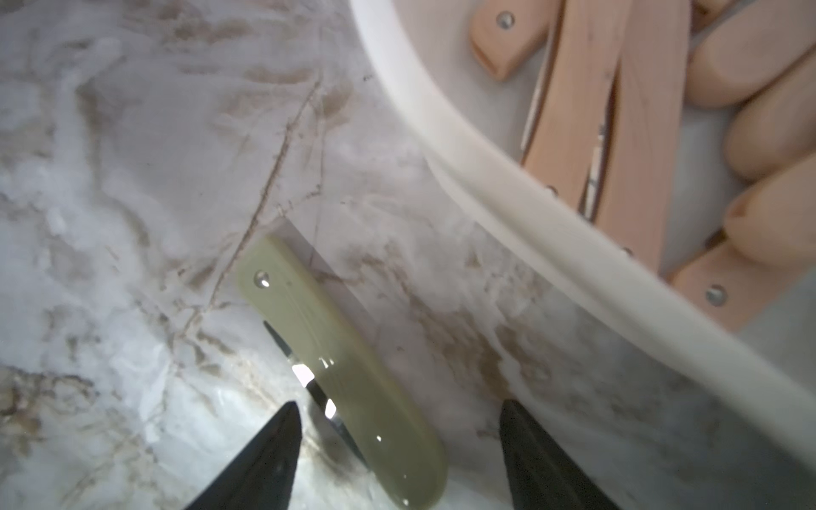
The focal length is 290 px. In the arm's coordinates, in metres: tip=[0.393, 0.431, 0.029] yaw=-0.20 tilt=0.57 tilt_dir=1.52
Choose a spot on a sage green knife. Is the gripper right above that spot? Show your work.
Sage green knife: pixel (340, 376)
Where the gripper would land: (403, 416)
Error right in the picture ≈ -0.020 m
Error up in the picture ≈ 0.012 m
Picture right, in the arm's axes = (cos(yaw), sin(yaw)) = (cos(-0.20), sin(-0.20)) = (0.980, -0.199)
Picture up, in the arm's axes = (-sin(yaw), cos(yaw)) = (0.199, 0.980)
Move = error right * picture right + error up * picture up = -0.020 * (0.980, -0.199) + 0.012 * (0.199, 0.980) = (-0.017, 0.016) m
Target = tip + move = (0.393, 0.431) + (-0.017, 0.016) = (0.376, 0.447) m
Distance to move = sqrt((-0.017)^2 + 0.016^2) = 0.023 m
Lined up (within 0.02 m)? 0.023 >= 0.02, so no
